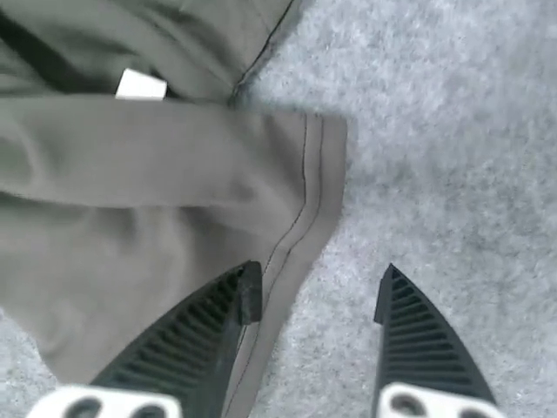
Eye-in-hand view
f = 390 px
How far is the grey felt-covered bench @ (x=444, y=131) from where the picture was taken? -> Around 16.8 centimeters
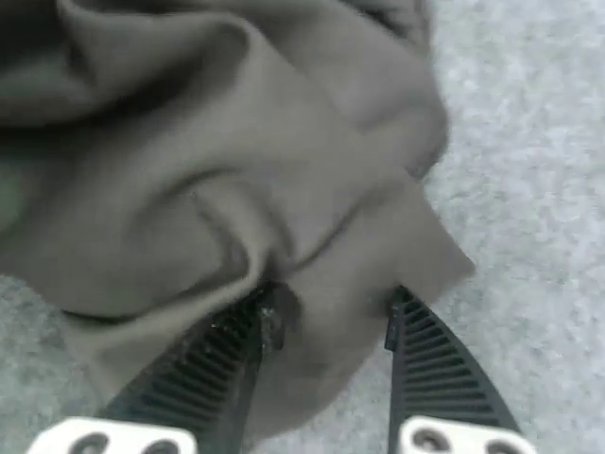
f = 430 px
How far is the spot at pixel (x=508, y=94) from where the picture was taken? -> Around 16.5 centimeters
